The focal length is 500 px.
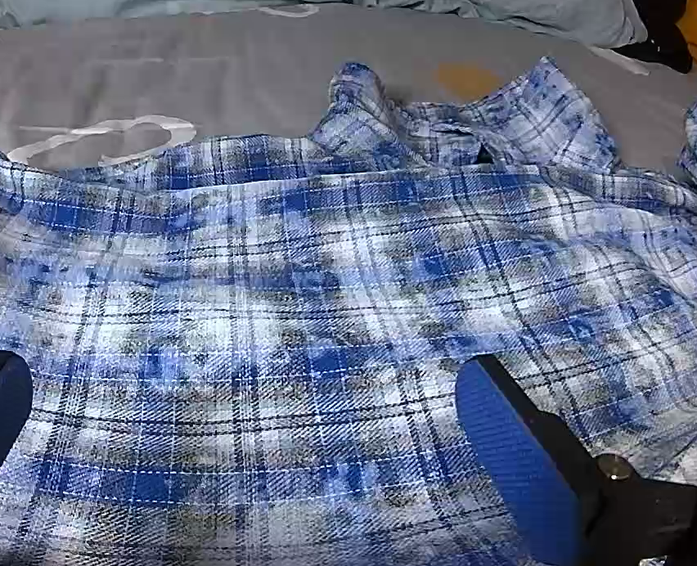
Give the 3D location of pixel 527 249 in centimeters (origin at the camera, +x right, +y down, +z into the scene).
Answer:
(7.7, -1.2, 20.5)

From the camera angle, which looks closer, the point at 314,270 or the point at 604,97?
the point at 314,270

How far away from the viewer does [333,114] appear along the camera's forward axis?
0.26 meters

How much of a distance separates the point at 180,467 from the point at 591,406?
131mm

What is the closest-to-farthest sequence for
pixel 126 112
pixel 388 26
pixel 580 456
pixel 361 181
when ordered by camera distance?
pixel 580 456 → pixel 361 181 → pixel 126 112 → pixel 388 26

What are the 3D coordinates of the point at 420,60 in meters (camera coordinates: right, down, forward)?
(0.071, -0.192, 0.412)

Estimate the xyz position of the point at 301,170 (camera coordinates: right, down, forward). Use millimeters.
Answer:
(-21, -51, 226)

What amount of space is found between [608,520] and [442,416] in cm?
8.8

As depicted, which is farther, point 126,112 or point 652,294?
point 126,112

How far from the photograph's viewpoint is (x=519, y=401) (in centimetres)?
9.3

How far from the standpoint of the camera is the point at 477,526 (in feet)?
0.40

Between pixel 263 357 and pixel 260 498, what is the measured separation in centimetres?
4.8

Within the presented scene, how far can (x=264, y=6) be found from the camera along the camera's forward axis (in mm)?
474

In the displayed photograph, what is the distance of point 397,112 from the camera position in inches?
11.82

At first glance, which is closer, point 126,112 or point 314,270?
point 314,270

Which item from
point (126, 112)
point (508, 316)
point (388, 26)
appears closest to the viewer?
point (508, 316)

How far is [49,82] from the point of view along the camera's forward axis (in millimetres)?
313

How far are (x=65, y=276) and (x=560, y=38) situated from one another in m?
0.63

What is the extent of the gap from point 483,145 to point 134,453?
236 millimetres

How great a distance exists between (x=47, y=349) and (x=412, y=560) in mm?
123

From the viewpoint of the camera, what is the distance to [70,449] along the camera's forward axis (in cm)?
11.6

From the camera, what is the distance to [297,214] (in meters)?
0.21

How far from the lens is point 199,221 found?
0.669 ft
